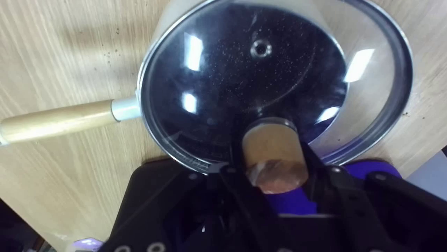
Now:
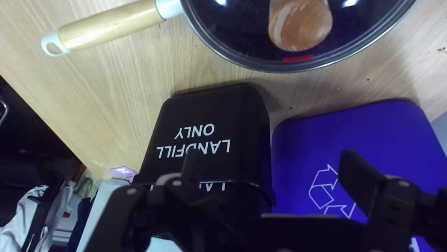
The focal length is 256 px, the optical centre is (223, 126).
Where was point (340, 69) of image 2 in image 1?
hidden
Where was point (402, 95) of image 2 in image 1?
[375, 155]
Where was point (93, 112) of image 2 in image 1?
[55, 182]
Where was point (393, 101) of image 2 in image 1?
[367, 161]
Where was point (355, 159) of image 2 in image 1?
on the gripper
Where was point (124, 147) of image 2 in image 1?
[90, 217]
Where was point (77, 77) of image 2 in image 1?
[37, 148]
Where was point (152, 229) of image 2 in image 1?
on the gripper
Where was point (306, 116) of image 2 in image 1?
hidden
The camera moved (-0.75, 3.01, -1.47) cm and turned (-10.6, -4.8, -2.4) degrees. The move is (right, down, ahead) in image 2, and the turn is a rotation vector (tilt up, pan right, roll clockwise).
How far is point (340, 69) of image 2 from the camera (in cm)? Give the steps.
Match in image 1: hidden, so can't triangulate
Estimated depth: about 35.4 cm
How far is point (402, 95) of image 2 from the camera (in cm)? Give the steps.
Match in image 1: (375, 155)
Lens distortion: small
Without the rotation = (375, 155) rotated by (10.6, 4.8, 2.4) degrees = (404, 115)
Parallax in y = 115 - 95 = 20 px
Pixels from centre = 115 - 126 = -11 px
Depth = (focal length * move down - pixels from centre * move ahead) / parallax = (256 * 3.01 - (-11) * (-1.47)) / 20 = (770.56 - 16.17) / 20 = 754.39 / 20 = 37.7 cm
